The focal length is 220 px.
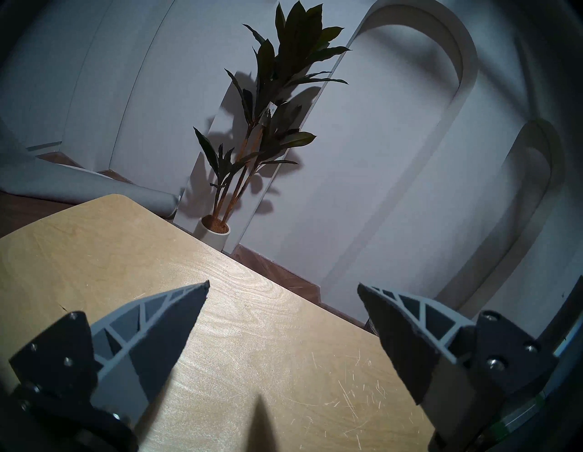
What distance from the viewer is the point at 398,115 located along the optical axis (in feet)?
4.63

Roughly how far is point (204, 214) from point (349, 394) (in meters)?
1.51

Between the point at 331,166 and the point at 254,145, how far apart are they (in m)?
0.58

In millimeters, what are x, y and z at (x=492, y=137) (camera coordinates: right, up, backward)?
(1359, 572, -1209)

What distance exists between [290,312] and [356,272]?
143.0cm

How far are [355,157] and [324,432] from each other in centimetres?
157.4

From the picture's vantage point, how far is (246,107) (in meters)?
1.17

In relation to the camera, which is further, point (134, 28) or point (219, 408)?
point (134, 28)

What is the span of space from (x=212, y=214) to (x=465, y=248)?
201.1cm

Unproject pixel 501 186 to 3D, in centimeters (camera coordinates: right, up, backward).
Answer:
(171.4, 29.8, -148.5)

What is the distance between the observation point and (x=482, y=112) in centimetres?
116.8

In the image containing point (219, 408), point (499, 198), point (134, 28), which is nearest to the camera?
point (219, 408)

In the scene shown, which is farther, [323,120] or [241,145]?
[323,120]

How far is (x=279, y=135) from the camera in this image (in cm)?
128.1

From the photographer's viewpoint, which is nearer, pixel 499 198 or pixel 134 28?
pixel 134 28

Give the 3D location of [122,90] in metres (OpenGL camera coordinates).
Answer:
(-1.205, 0.977, -1.379)

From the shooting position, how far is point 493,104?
1.14m

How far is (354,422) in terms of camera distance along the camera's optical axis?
19.9 cm

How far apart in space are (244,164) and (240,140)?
0.879 feet

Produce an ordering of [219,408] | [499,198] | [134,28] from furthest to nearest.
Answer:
[499,198]
[134,28]
[219,408]

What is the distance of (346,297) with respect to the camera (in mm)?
1705

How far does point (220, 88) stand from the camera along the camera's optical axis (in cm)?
142.7

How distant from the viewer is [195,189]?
1.51 meters
